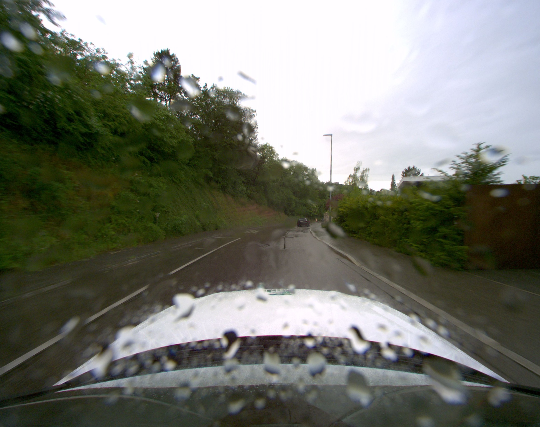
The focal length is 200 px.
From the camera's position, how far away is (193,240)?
11367mm

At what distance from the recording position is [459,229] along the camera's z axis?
5202 mm

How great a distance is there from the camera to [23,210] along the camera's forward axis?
18.9 feet

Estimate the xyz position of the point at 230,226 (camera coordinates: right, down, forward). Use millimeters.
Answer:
(-4766, 1536, 22166)

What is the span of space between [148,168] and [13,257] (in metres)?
8.83

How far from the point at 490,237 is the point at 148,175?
51.6 feet

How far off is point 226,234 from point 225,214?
6695 mm

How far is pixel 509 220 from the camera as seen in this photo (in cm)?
465

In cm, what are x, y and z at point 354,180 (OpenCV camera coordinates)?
(1806, -691, 4514)

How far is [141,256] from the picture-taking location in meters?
6.87

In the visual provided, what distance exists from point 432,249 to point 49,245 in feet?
34.7

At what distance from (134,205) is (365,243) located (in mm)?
10748

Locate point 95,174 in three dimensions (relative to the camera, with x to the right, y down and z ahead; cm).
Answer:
(-763, -160, 867)

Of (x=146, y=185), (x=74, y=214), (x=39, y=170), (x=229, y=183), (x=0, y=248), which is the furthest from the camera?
(x=229, y=183)

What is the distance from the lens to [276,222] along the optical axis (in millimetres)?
42209

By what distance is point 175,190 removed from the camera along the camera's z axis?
14705 millimetres

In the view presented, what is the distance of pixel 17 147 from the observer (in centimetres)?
626

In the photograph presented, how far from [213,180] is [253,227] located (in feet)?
24.2

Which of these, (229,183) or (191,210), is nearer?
(191,210)

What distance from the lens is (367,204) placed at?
10237 mm

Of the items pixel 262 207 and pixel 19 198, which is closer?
pixel 19 198

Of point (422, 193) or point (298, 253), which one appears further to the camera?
point (298, 253)

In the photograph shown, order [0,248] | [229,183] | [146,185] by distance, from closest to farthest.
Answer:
[0,248] → [146,185] → [229,183]
